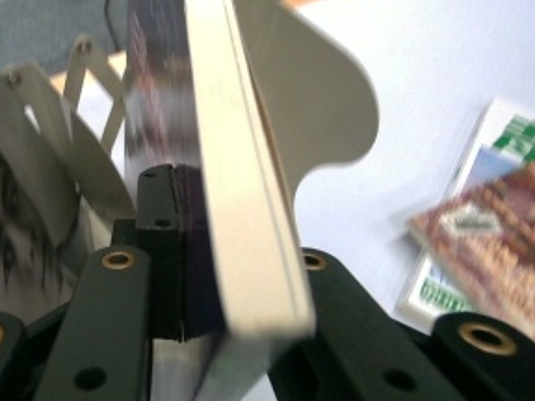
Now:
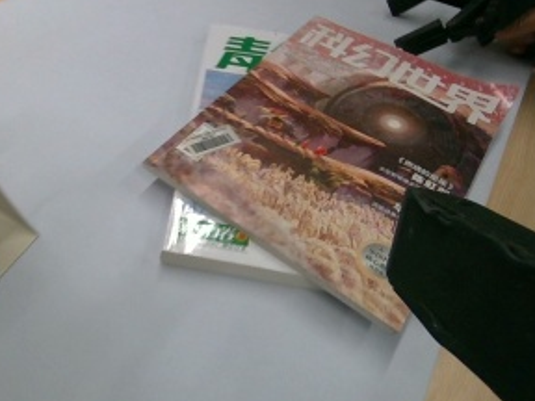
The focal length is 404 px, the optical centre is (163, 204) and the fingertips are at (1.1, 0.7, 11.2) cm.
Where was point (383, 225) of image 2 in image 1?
out of view
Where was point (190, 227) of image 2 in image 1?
[433, 293]
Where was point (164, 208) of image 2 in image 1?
[408, 261]
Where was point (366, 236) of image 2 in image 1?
out of view
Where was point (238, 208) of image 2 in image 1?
[486, 296]
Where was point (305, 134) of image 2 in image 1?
out of view
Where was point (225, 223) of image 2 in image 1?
[469, 303]
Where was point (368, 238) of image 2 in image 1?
out of view
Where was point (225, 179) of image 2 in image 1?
[480, 263]
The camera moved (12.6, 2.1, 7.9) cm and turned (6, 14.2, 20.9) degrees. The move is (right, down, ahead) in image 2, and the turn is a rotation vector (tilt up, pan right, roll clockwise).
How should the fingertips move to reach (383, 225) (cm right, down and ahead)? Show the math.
Match in image 1: out of view, so can't triangulate
Depth by eye: about 25.7 cm
Right of the camera: about 14.2 cm
Down from the camera: about 1.3 cm
Offset = (right, down, depth) - fingertips = (14.2, 1.3, 25.7) - (1.1, 0.7, 11.2) = (13.1, 0.6, 14.5) cm
Between the fingers? no
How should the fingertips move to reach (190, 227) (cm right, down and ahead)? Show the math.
Match in image 1: (433, 293)
Lens distortion: small
Without the rotation = (433, 293) rotated by (-6, -14.2, -20.9) degrees = (330, 248)
Shift in x = 330 - 190 = 140 px
Pixels from centre = 330 - 163 = 167 px
Depth = (focal length * move right - pixels from centre * move ahead) / shift = (404 * 12.6 - 167 * 7.9) / 140 = (5090.4 - 1319.3) / 140 = 3771.1 / 140 = 26.9 cm
Right of the camera = (x - centre x) * depth / focal length = (190 - 163) * 26.9 / 404 = 1.8 cm
Down from the camera = (y - centre y) * depth / focal length = (227 - 204) * 26.9 / 404 = 1.5 cm
Offset = (right, down, depth) - fingertips = (1.8, 1.5, 26.9) - (1.1, 0.7, 11.2) = (0.7, 0.8, 15.7) cm
Between the fingers? no
